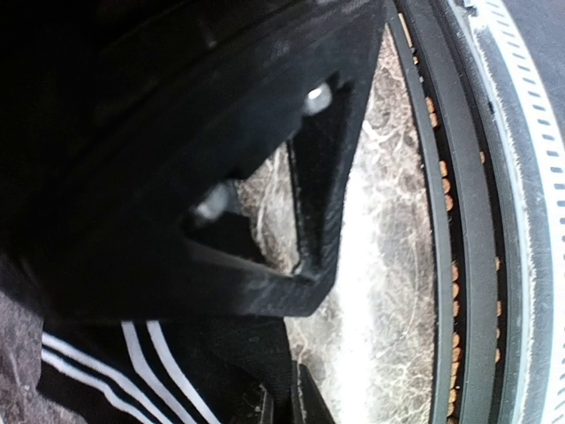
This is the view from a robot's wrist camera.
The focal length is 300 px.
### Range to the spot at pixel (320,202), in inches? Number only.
2.7

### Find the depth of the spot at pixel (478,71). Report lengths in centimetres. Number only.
14.4

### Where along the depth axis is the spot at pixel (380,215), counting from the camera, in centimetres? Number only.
12.5

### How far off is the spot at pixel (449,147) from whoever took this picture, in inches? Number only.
5.3

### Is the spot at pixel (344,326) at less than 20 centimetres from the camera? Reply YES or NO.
YES.

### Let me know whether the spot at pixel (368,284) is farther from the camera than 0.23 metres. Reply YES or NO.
NO.

